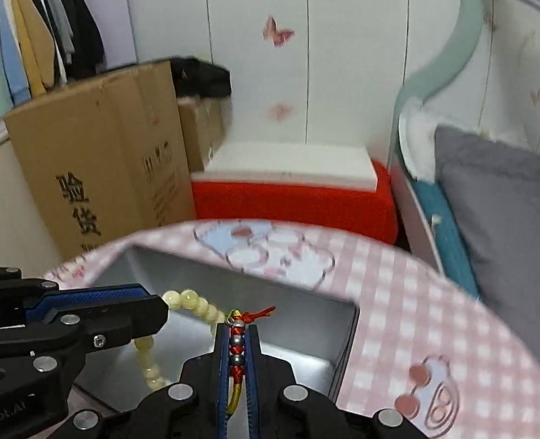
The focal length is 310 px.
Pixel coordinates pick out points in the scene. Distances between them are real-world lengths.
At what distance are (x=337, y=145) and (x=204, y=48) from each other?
2.303ft

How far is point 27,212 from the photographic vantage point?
2.554ft

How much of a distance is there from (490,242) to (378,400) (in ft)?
2.159

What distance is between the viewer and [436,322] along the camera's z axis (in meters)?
0.203

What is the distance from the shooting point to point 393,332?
0.652ft

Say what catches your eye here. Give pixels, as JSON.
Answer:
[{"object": "red braided cord bracelet", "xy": [235, 356]}]

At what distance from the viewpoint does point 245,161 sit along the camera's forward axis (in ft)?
3.856

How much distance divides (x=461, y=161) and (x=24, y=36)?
4.948 feet

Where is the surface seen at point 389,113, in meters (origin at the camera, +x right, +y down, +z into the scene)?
(0.516, -0.460, 1.187)

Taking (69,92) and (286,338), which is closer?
(286,338)

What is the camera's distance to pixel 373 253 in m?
0.261

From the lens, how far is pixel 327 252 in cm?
26.2

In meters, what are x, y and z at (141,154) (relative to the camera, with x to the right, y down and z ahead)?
(-0.321, -0.174, 0.724)

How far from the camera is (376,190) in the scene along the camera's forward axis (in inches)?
42.25

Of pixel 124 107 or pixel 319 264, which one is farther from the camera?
pixel 124 107

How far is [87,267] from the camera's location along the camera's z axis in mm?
253

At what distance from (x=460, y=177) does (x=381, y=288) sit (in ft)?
2.630

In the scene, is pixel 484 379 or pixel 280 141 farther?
pixel 280 141
